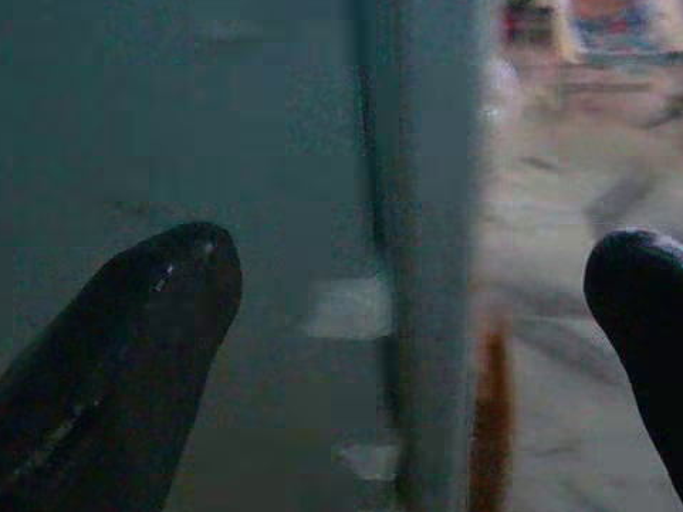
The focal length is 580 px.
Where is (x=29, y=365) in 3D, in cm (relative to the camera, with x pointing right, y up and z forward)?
(-3.4, -1.2, 6.7)

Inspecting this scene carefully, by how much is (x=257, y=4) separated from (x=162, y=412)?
128mm

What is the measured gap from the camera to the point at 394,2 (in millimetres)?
162

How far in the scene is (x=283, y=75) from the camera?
18.1cm

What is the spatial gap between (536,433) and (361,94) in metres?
0.854

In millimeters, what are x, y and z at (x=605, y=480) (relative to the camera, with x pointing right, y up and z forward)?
(393, -334, 853)

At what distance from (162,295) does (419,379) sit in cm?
22.1

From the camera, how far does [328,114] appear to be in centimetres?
19.1

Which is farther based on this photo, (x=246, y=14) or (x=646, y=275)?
(x=246, y=14)

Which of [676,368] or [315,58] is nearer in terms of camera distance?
[676,368]

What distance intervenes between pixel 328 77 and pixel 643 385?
0.432 feet

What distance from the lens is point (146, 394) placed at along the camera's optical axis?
2.83 inches

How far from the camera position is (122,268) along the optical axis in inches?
3.16

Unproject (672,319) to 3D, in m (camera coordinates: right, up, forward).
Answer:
(0.045, -0.009, 0.077)

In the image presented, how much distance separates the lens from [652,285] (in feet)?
0.269

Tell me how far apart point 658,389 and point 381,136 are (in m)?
0.133

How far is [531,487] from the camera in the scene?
857mm

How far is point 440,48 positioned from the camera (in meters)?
0.170

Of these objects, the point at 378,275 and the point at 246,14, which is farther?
the point at 378,275

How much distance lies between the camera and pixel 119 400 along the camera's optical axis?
6.6 centimetres

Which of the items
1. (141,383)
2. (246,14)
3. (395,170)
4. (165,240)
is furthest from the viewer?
(395,170)

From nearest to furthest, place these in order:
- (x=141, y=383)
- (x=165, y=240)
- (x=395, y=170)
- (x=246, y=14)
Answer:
(x=141, y=383) → (x=165, y=240) → (x=246, y=14) → (x=395, y=170)
